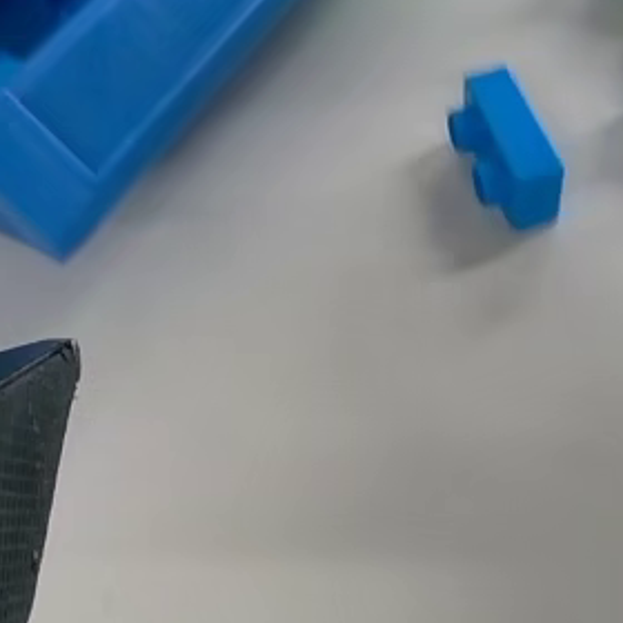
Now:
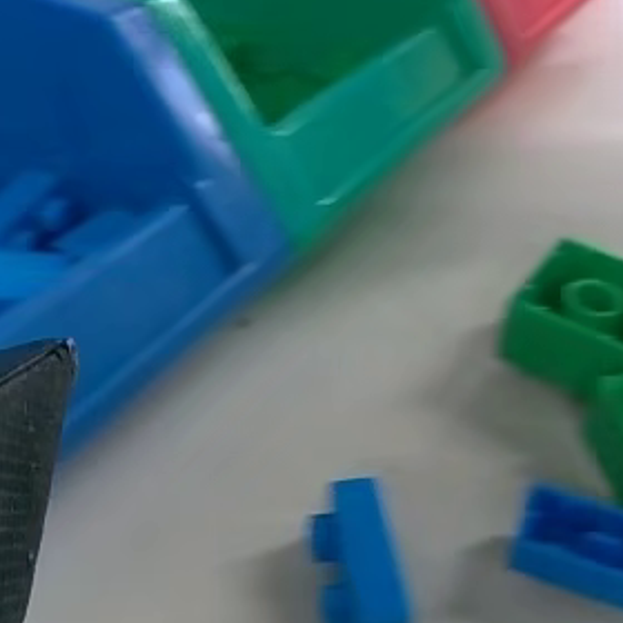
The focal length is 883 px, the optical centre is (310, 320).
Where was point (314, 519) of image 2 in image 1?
[453, 117]
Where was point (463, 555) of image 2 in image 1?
[601, 128]
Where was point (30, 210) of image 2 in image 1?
out of view
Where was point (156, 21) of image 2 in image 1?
out of view
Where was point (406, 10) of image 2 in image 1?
out of view
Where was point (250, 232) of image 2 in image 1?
out of view
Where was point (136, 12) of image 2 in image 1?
out of view
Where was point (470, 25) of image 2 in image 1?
out of view
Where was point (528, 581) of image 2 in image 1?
out of view
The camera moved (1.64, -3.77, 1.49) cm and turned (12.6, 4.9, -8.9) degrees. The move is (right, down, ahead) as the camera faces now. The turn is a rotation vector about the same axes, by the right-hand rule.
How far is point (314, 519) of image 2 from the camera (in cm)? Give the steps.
In image 1: (453, 117)
Lens distortion: small
Corrected for the turn = (453, 117) rotated by (-12.6, -4.9, 8.9) degrees = (388, 333)
Shift in y = 333 − 519 = -186 px
Pixels from centre = 333 − 320 = 13 px
Depth = (focal length × move down − pixels from centre × move ahead) / shift = (883 × (-3.77) − 13 × 1.49) / (-186) = (-3328.91 − 19.37) / (-186) = -3348.28 / (-186) = 18.0 cm
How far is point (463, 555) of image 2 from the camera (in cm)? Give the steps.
In image 1: (601, 128)
Lens distortion: small
Corrected for the turn = (601, 128) rotated by (-12.6, -4.9, 8.9) degrees = (525, 366)
Shift in y = 366 − 555 = -189 px
Pixels from centre = 366 − 320 = 46 px
Depth = (focal length × move down − pixels from centre × move ahead) / shift = (883 × (-3.77) − 46 × 1.49) / (-189) = (-3328.91 − 68.54) / (-189) = -3397.45 / (-189) = 18.0 cm
